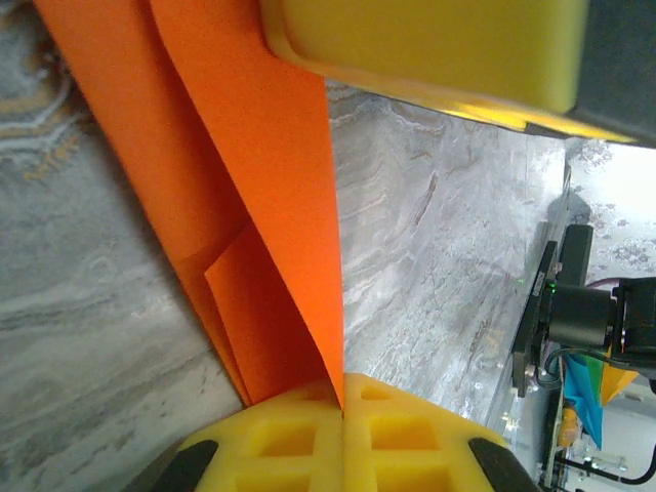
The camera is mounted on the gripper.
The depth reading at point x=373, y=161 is 11.1 centimeters.
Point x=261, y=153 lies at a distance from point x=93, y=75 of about 2.6 centimeters.
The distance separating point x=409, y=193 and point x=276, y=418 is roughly 8.6 centimeters.
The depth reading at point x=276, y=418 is 7.0 centimeters.
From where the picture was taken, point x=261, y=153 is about 6.7 centimeters away.
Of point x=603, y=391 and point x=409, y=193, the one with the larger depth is point x=603, y=391.
